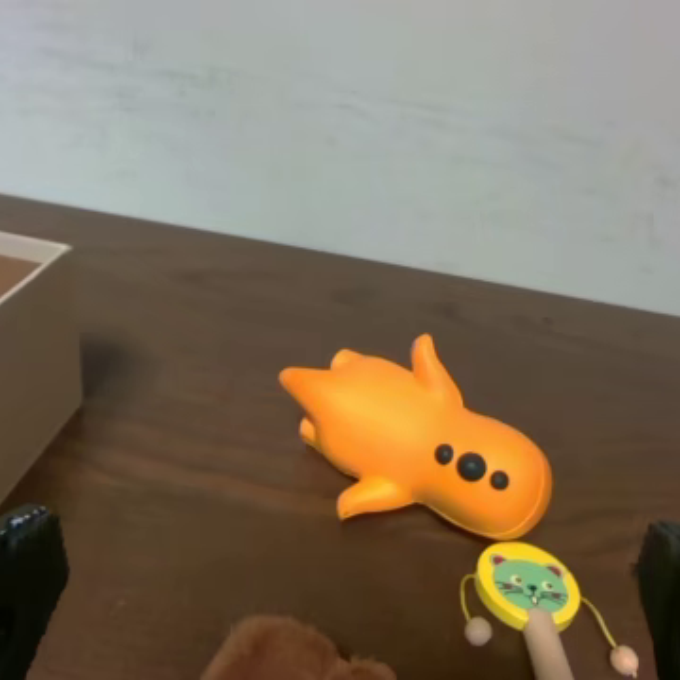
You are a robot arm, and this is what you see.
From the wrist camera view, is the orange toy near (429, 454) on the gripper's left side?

no

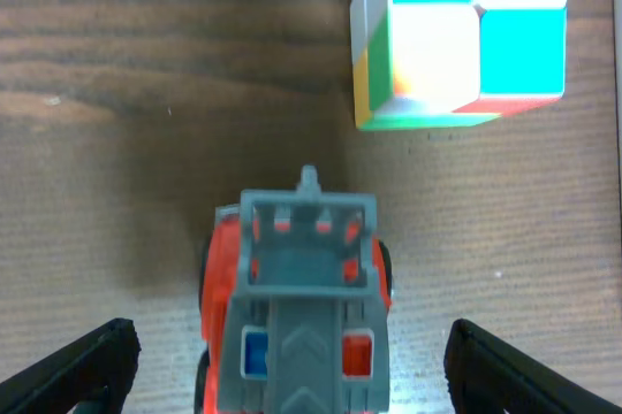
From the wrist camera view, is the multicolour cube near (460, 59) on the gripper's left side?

no

